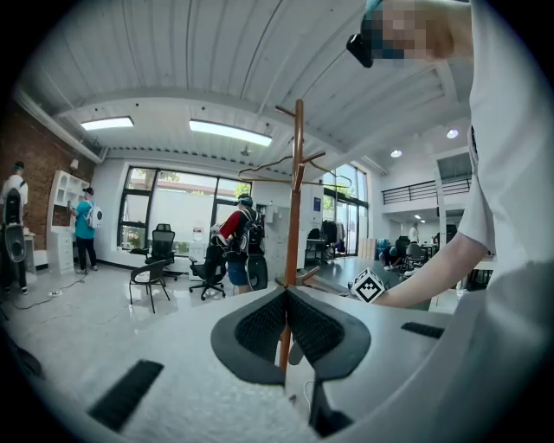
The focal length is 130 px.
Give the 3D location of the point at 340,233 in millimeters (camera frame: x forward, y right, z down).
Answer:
(4219, 2074, 392)

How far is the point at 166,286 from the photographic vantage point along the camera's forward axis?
1.835 m

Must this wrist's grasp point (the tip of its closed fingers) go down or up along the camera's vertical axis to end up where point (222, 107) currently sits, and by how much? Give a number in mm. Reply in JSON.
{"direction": "up", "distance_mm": 1505}

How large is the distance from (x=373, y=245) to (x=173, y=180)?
23.153 ft

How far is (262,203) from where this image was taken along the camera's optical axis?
10.024 feet

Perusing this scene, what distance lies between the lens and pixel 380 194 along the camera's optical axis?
6.172 metres

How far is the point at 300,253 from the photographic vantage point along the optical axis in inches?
126.84

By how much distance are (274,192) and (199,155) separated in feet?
7.228

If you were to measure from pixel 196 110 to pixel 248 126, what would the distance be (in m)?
0.881

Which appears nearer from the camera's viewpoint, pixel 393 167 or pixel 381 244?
pixel 381 244

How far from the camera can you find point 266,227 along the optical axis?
2945mm

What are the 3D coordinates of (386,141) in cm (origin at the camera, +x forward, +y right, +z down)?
(151.1, 166.2, -125.4)

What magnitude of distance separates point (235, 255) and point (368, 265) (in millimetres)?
4176

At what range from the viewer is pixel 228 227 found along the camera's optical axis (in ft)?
4.885

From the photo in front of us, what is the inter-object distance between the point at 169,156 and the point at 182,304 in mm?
3254

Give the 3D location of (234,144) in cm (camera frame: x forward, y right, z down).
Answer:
(239.4, -93.9, -160.7)

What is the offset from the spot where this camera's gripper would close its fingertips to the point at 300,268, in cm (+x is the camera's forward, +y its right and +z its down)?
(310.9, 53.2, 115.1)

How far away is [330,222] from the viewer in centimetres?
425.7

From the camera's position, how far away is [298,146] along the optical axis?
40.5cm

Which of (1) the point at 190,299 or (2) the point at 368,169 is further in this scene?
(2) the point at 368,169

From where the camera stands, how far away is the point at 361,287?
29.0cm

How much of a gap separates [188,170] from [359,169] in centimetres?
731.8

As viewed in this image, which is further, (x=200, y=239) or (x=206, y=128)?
(x=200, y=239)

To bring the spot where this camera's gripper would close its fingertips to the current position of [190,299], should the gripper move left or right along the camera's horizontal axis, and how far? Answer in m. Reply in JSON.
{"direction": "left", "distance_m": 1.436}

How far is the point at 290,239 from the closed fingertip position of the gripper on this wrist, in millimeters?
276

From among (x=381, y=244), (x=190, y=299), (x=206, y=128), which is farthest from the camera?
(x=381, y=244)

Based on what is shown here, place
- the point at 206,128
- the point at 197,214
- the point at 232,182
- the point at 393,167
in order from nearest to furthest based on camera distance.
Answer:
the point at 206,128 → the point at 197,214 → the point at 232,182 → the point at 393,167
